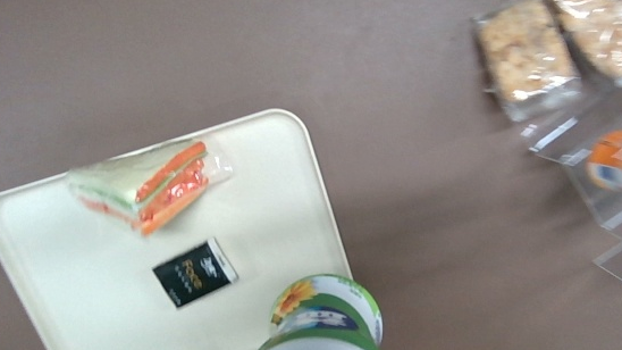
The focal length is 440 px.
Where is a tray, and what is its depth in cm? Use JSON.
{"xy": [112, 331], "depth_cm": 53.2}
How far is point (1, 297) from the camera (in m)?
0.52
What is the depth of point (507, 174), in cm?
47.6
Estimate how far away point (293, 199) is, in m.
0.48
